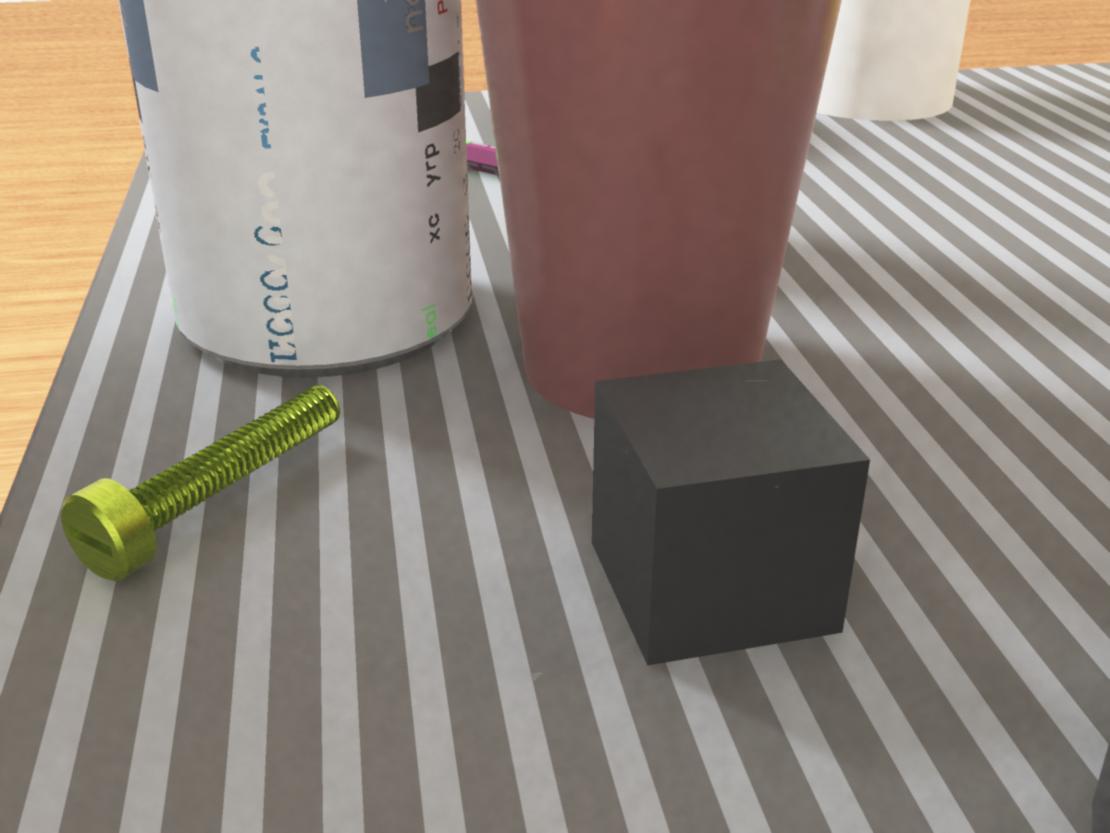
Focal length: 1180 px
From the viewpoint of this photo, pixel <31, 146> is 110.1 inches away.
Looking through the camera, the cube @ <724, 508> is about 6.3 inches away.
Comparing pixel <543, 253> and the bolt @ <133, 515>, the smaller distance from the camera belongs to the bolt @ <133, 515>.
